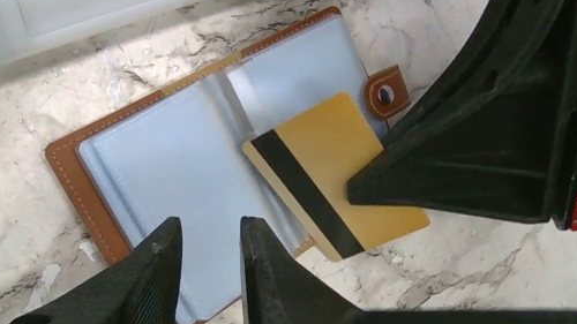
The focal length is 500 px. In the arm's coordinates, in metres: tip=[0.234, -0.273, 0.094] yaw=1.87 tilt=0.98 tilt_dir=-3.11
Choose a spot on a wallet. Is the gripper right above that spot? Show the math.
Wallet: at (154, 165)
Where the gripper would land: (147, 215)
Gap right in the picture ≈ 0.001 m
Gap up in the picture ≈ 0.023 m
Picture right, in the arm's axes = (cos(yaw), sin(yaw)) = (cos(1.87), sin(1.87)) = (-0.295, 0.956)
Picture up, in the arm's axes = (-sin(yaw), cos(yaw)) = (-0.956, -0.295)
Move = gap right * picture right + gap up * picture up = 0.001 * (-0.295, 0.956) + 0.023 * (-0.956, -0.295) = (-0.022, -0.006) m
New position = tip + move = (0.234, -0.273) + (-0.022, -0.006) = (0.212, -0.279) m
Length of the move = sqrt((-0.022)^2 + (-0.006)^2) = 0.023 m
Lined up (within 0.02 m)? 0.023 >= 0.02, so no
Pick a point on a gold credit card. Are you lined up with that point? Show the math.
Gold credit card: at (307, 156)
Where the gripper would land: (147, 215)
Gap right in the picture ≈ 0.066 m
Gap up in the picture ≈ 0.027 m
Picture right, in the arm's axes = (cos(yaw), sin(yaw)) = (cos(1.87), sin(1.87)) = (-0.295, 0.956)
Picture up, in the arm's axes = (-sin(yaw), cos(yaw)) = (-0.956, -0.295)
Move = gap right * picture right + gap up * picture up = 0.066 * (-0.295, 0.956) + 0.027 * (-0.956, -0.295) = (-0.045, 0.055) m
New position = tip + move = (0.234, -0.273) + (-0.045, 0.055) = (0.189, -0.218) m
Length of the move = sqrt((-0.045)^2 + 0.055^2) = 0.071 m
Lined up (within 0.02 m)? 0.071 >= 0.02, so no
